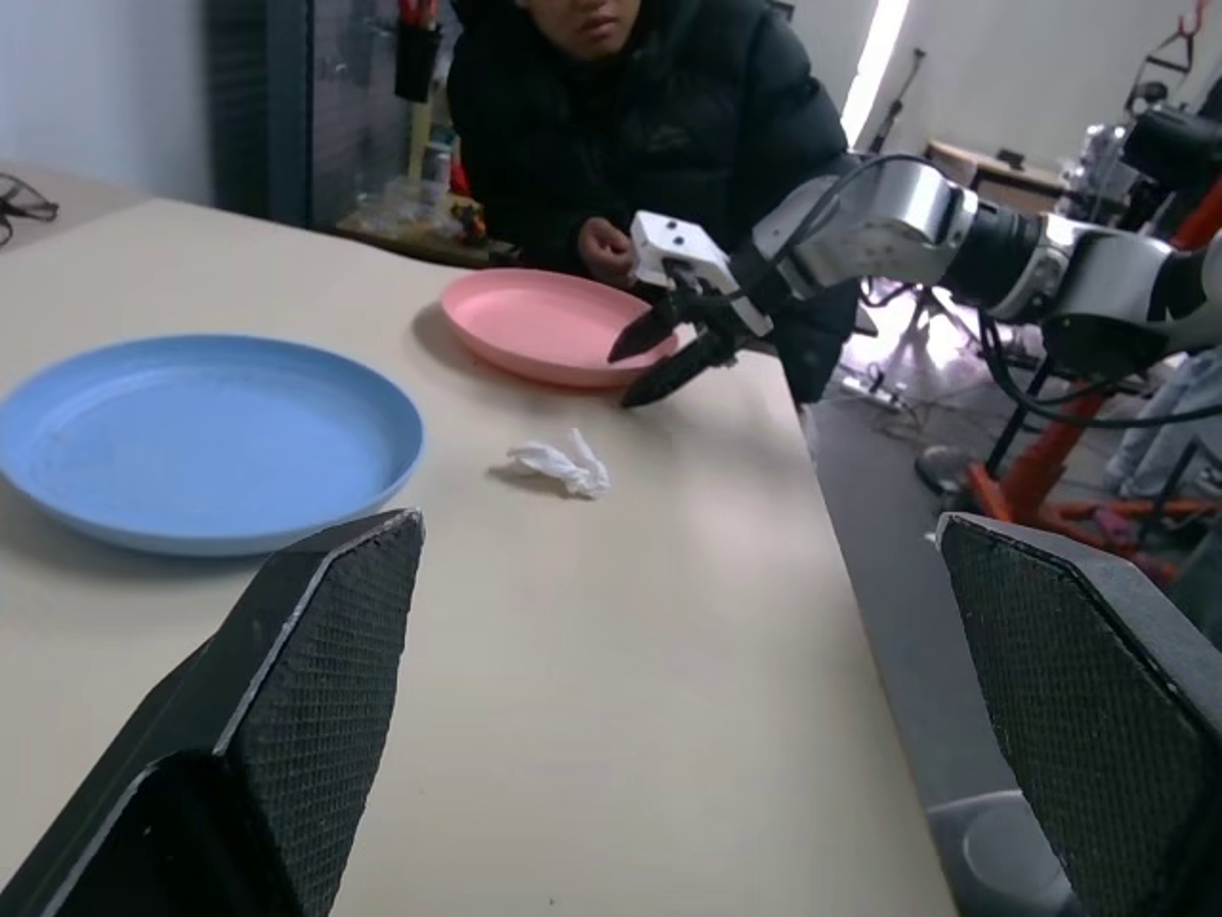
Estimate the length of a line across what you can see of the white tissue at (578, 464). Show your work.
Actual size ~ 5.1 cm
Endpoints: (526, 443), (608, 476)
Apparent size = sqrt((608 - 526)**2 + (476 - 443)**2) = 88 px
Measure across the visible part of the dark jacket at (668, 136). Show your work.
Actual size ~ 45.9 cm
Endpoints: (461, 136), (842, 136)
Apparent size = 842 - 461 = 381 px
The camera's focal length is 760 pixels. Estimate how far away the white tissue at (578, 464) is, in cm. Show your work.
Depth = focal length * actual size / apparent size = 760 * 5.1 / 88 = 44.0 cm
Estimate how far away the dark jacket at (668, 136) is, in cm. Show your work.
Depth = focal length * actual size / apparent size = 760 * 45.9 / 381 = 91.6 cm
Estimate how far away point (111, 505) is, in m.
0.33
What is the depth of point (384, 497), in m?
0.36
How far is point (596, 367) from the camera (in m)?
0.53
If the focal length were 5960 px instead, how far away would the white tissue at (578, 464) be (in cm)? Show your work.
Depth = focal length * actual size / apparent size = 5960 * 5.1 / 88 = 345.4 cm
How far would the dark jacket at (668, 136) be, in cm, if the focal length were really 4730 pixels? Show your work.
Depth = focal length * actual size / apparent size = 4730 * 45.9 / 381 = 569.8 cm
